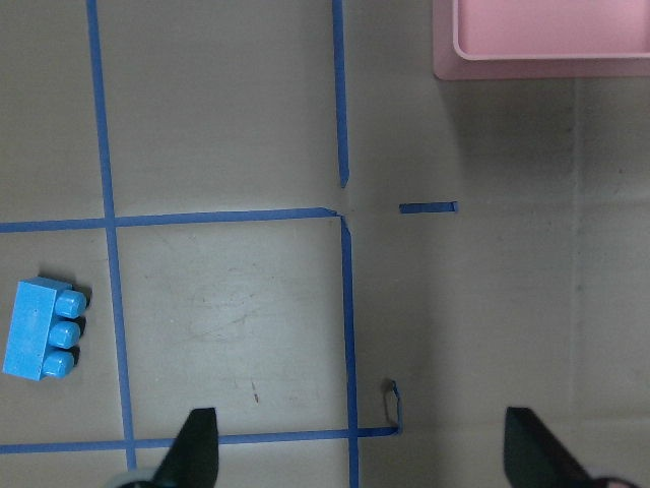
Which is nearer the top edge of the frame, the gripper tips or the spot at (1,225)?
the spot at (1,225)
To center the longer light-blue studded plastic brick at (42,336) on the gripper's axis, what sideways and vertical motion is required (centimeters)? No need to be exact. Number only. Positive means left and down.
(+30, +6)
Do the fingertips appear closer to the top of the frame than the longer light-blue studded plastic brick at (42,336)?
no
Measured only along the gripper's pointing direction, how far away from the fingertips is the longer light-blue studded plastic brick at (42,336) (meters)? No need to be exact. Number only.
0.30
